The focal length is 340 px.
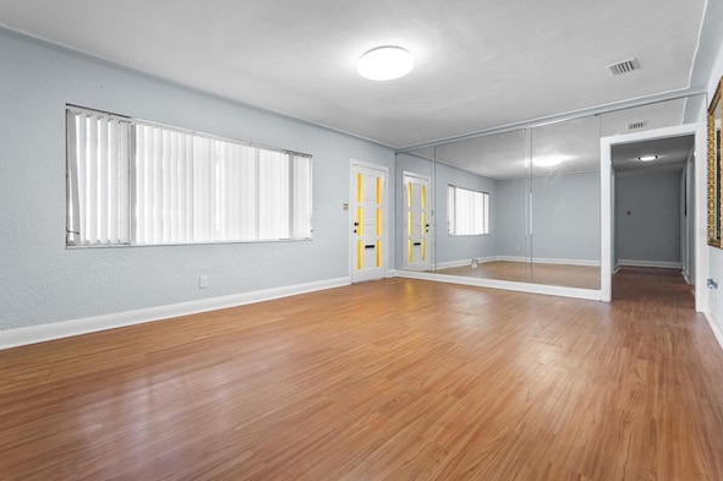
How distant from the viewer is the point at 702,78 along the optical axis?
3756 mm

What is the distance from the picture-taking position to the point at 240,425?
5.52 ft

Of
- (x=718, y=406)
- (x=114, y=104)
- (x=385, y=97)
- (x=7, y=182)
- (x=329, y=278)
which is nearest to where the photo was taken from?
(x=718, y=406)

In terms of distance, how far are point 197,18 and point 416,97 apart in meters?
2.57

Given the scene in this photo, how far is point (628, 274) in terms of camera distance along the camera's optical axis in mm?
7723

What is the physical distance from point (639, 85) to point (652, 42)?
105 cm

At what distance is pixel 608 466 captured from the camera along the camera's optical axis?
1429mm

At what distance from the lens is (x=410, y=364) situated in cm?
247

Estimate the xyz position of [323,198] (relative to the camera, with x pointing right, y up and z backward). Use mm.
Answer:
(-619, 677, -5490)

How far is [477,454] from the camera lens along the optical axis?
149cm

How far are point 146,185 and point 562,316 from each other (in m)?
4.70

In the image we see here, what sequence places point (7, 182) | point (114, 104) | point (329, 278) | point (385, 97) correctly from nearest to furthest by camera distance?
point (7, 182) < point (114, 104) < point (385, 97) < point (329, 278)

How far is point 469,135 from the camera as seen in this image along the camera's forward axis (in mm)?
5999

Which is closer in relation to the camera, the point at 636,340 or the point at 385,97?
the point at 636,340

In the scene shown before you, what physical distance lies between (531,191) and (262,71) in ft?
15.6

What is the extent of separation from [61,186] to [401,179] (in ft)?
17.9

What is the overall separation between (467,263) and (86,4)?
25.7ft

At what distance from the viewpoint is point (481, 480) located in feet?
4.39

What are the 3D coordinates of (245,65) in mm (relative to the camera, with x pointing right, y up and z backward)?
(-1154, 1735, -3310)

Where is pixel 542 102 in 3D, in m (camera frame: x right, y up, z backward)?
(2.31, 1.77, -4.42)

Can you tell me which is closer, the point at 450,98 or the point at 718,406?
the point at 718,406

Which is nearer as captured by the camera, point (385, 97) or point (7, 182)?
point (7, 182)

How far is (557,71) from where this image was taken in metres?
3.56
